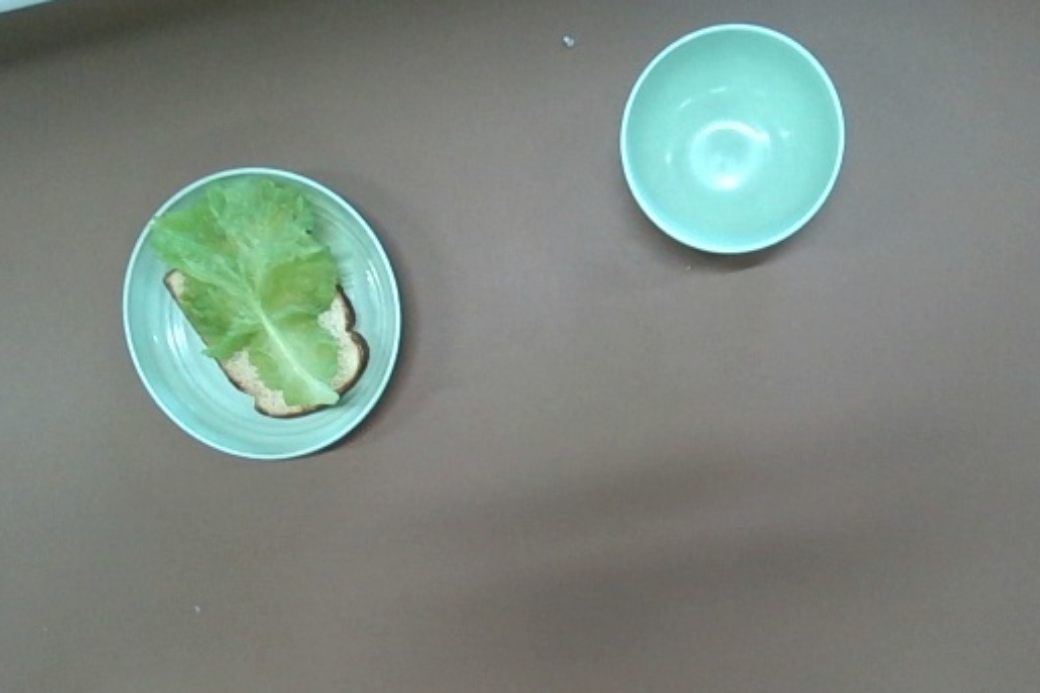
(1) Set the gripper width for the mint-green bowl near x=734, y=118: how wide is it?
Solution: roughly 0.135m
